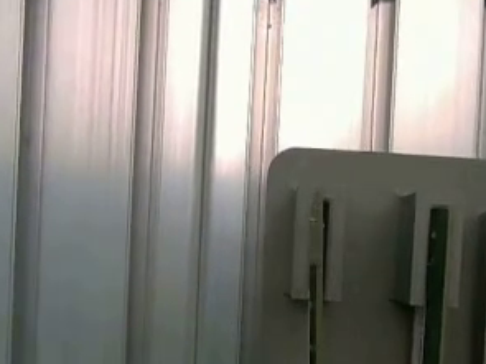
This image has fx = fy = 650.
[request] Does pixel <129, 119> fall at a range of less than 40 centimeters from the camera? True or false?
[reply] true
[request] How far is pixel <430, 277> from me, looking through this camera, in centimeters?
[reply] approx. 19.5 centimeters
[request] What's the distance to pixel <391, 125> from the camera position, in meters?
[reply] approx. 0.230 meters
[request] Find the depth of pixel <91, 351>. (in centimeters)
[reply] approx. 22.4 centimeters
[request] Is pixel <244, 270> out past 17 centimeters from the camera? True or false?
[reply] true
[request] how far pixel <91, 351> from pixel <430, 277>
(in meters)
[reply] approx. 0.118 meters
